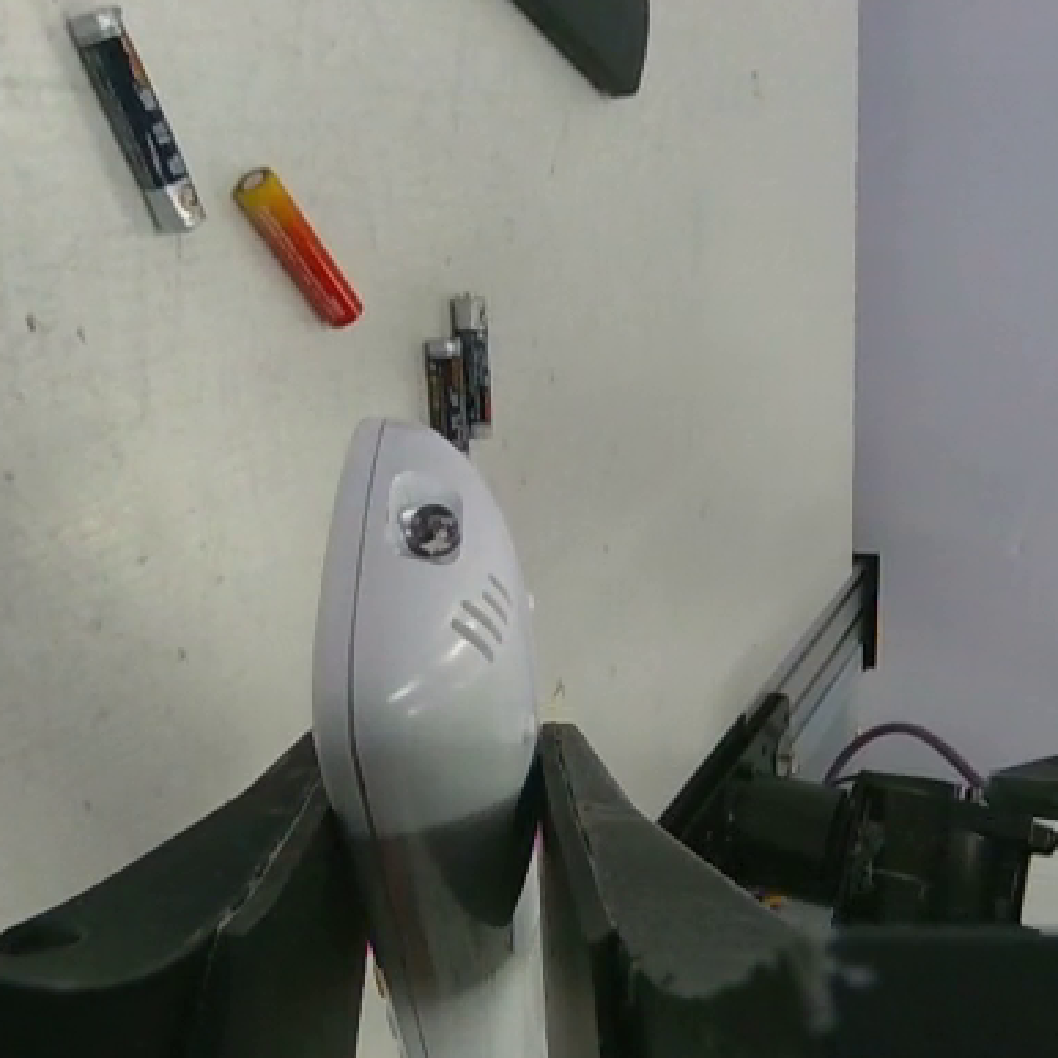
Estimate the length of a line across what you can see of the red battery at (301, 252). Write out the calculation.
Actual size: about 4.3 cm
Opposite edges: (248, 177), (351, 322)
Size in pixels = sqrt((351 - 248)^2 + (322 - 177)^2) = 178 px
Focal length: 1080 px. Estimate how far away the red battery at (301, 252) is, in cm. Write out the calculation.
Distance from the camera = focal length * actual size / size in pixels = 1080 * 4.3 / 178 = 26.1 cm
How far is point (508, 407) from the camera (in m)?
0.356
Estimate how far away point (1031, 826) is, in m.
0.476
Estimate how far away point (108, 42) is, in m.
0.205
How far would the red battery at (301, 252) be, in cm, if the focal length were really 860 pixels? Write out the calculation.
Distance from the camera = focal length * actual size / size in pixels = 860 * 4.3 / 178 = 20.8 cm
